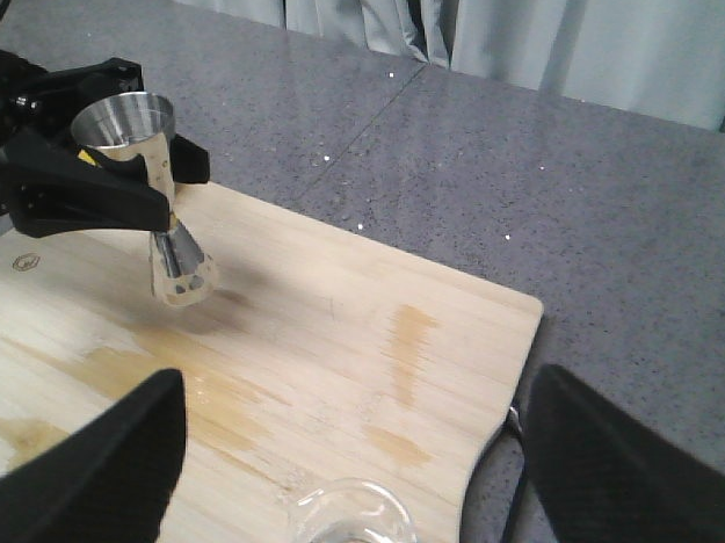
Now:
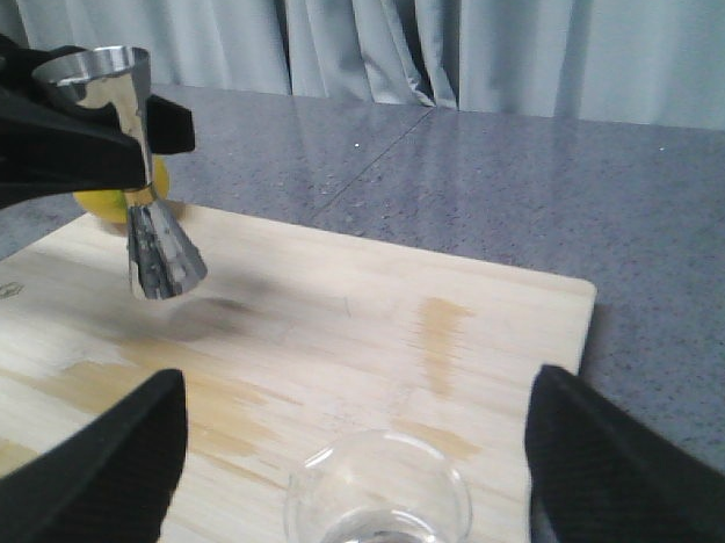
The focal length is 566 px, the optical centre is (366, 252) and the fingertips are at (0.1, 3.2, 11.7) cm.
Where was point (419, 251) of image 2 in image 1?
[398, 251]
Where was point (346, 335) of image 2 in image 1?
[330, 339]
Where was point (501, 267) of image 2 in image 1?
[467, 276]
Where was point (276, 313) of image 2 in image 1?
[271, 310]
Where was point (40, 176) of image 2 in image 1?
[74, 213]
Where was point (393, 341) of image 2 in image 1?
[369, 348]
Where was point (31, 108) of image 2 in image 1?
[70, 162]
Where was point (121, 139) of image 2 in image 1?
[150, 194]
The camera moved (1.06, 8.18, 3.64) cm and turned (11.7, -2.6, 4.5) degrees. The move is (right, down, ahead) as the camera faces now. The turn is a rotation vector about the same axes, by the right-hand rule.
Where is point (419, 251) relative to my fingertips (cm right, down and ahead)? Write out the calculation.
In image 1: (398, 251)
Lens distortion: small
Corrected for the turn = (398, 251) rotated by (-11.7, 2.6, -4.5) degrees = (429, 365)
Parallax in y = 365 - 251 = 114 px
Pixels from centre = 365 - 252 = 113 px
Depth = (focal length * move down - pixels from centre * move ahead) / parallax = (566 * 8.18 - 113 * 3.64) / 114 = (4629.88 - 411.32) / 114 = 4218.56 / 114 = 37.0 cm
Right of the camera = (x - centre x) * depth / focal length = (419 - 366) * 37.0 / 566 = 3.5 cm
Down from the camera = (y - centre y) * depth / focal length = (251 - 252) * 37.0 / 566 = -0.1 cm
Offset = (right, down, depth) - fingertips = (3.5, -0.1, 37.0) - (0.1, 3.2, 11.7) = (3.4, -3.3, 25.3) cm
If I closed now, would that point be between the fingertips? no
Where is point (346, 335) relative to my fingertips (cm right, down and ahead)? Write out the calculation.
In image 1: (330, 339)
Lens distortion: small
Corrected for the turn = (330, 339) rotated by (-11.7, 2.6, -4.5) degrees = (367, 464)
Parallax in y = 464 - 335 = 129 px
Pixels from centre = 464 - 252 = 212 px
Depth = (focal length * move down - pixels from centre * move ahead) / parallax = (566 * 8.18 - 212 * 3.64) / 129 = (4629.88 - 771.68) / 129 = 3858.2 / 129 = 29.9 cm
Right of the camera = (x - centre x) * depth / focal length = (346 - 366) * 29.9 / 566 = -1.1 cm
Down from the camera = (y - centre y) * depth / focal length = (335 - 252) * 29.9 / 566 = 4.4 cm
Offset = (right, down, depth) - fingertips = (-1.1, 4.4, 29.9) - (0.1, 3.2, 11.7) = (-1.2, 1.2, 18.2) cm
If I closed now, would that point be between the fingertips? no
